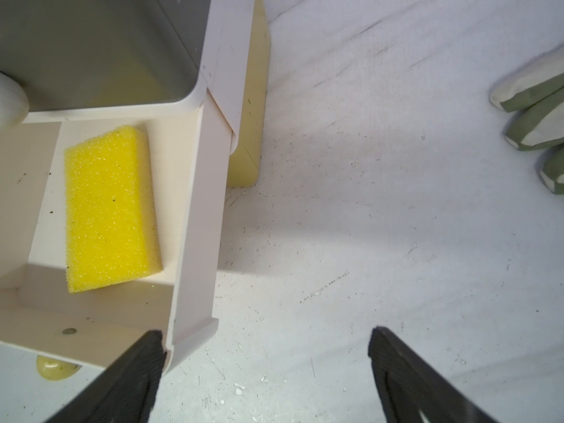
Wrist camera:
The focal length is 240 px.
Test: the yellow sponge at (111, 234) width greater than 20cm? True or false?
False.
